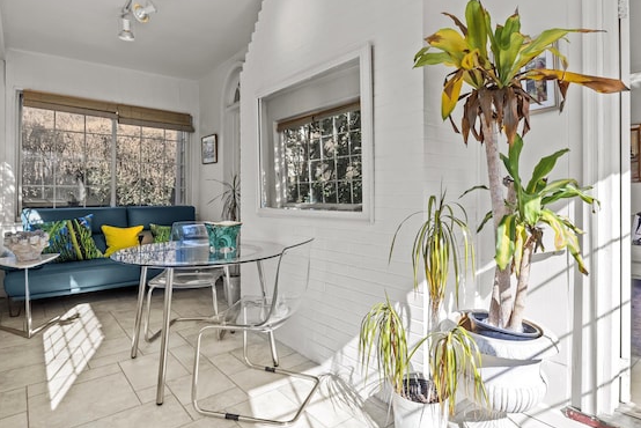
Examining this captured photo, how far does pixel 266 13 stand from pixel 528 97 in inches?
84.0

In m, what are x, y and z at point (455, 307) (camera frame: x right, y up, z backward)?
(0.69, -0.48, -2.00)

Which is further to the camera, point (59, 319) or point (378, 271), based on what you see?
point (59, 319)

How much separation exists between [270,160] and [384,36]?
4.15 ft

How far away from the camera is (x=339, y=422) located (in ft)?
6.04

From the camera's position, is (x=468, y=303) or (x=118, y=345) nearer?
(x=468, y=303)

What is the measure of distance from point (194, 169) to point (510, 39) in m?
4.70

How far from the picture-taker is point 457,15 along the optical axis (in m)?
1.97

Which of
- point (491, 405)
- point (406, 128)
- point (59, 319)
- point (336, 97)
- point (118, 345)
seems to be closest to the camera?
point (491, 405)

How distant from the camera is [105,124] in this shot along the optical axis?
486cm

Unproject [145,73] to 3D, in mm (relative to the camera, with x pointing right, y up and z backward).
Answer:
(-2247, 1807, -5014)

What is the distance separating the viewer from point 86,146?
4.75m

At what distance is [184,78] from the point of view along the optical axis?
5.28 meters

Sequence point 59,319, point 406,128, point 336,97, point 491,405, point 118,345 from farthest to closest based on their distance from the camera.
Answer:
point 59,319 > point 118,345 > point 336,97 > point 406,128 > point 491,405

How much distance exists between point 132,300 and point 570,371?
381cm

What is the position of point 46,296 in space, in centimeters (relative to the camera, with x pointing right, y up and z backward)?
(-247, -74, -359)

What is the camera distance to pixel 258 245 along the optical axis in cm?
257

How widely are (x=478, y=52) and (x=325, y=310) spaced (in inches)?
64.2

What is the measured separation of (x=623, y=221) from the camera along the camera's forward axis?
1739 millimetres

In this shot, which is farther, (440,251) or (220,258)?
(220,258)

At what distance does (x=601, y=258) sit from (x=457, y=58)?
3.69ft

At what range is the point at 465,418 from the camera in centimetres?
185

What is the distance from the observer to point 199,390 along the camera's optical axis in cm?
215
